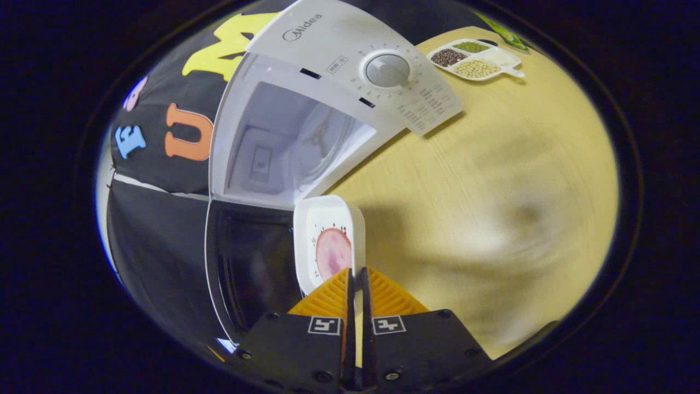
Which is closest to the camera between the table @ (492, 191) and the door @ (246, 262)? The closer one is the table.
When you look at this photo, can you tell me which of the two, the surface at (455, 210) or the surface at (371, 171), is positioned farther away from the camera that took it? Farther: the surface at (371, 171)
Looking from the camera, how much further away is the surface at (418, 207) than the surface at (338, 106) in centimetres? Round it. Depth difference is 3 cm.
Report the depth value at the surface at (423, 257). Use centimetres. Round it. That's 19 cm.
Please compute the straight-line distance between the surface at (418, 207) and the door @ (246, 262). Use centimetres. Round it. Just about 32 cm.
